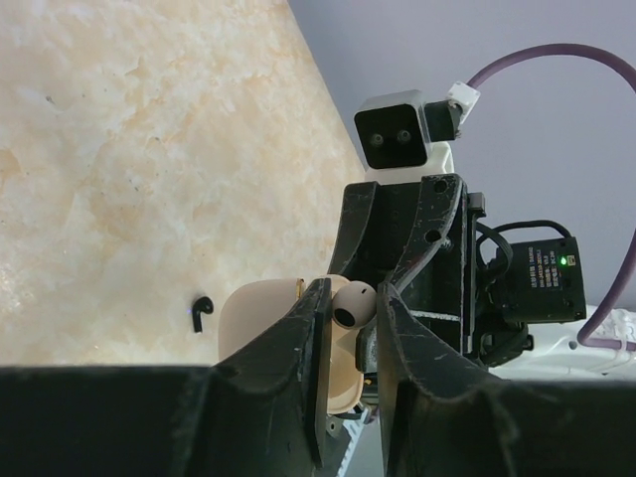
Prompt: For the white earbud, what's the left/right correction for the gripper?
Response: right: 1 millimetre

